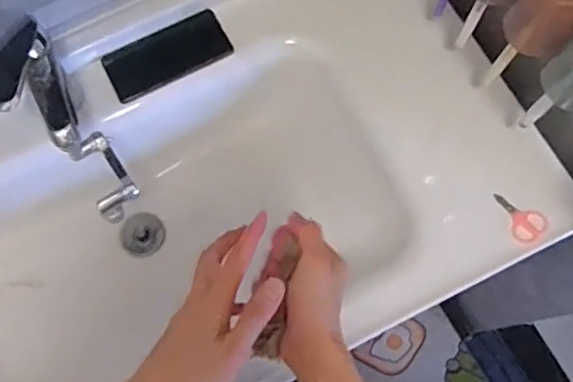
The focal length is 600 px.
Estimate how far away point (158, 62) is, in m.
0.773
